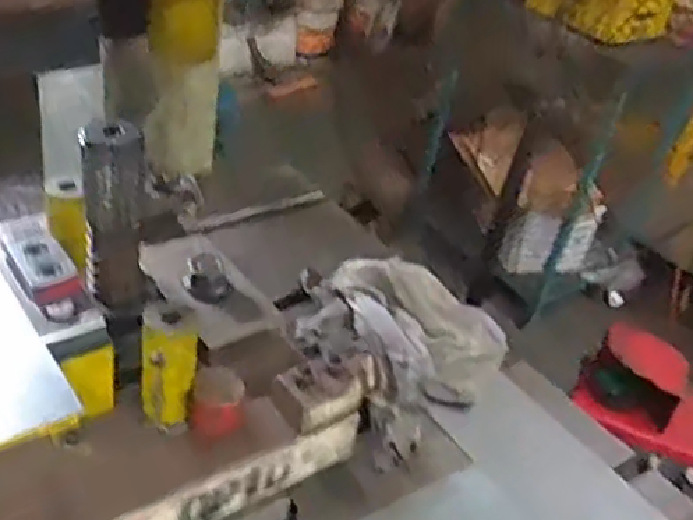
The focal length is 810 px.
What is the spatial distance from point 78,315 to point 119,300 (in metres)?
0.083

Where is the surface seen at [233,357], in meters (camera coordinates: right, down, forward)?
(-0.103, 0.089, 0.727)

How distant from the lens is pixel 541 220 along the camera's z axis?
101.91 inches

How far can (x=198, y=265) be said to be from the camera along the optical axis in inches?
28.49

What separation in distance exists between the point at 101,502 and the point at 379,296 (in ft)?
1.492

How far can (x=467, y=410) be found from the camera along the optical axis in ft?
2.895

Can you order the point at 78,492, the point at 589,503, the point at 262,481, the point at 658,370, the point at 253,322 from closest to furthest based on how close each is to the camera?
1. the point at 78,492
2. the point at 262,481
3. the point at 253,322
4. the point at 589,503
5. the point at 658,370

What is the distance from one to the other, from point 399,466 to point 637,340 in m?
0.650

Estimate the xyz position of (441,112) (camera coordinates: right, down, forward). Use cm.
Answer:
(32.0, -50.3, 276.6)

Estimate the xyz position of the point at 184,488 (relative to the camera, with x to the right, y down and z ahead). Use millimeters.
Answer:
(-119, 168, 586)

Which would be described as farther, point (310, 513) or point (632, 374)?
point (632, 374)

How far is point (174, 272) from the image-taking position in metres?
0.747

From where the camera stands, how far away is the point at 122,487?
583 mm

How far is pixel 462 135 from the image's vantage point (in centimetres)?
261.7

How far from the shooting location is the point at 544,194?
2.496 meters

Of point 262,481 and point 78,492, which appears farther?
point 262,481

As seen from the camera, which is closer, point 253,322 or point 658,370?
point 253,322

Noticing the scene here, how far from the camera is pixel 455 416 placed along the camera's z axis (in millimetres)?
872

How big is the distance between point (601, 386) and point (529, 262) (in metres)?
1.352

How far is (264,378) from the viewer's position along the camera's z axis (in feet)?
2.359

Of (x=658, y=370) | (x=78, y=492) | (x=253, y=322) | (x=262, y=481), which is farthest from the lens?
(x=658, y=370)

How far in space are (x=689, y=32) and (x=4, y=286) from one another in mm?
2439

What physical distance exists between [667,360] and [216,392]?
89.0cm
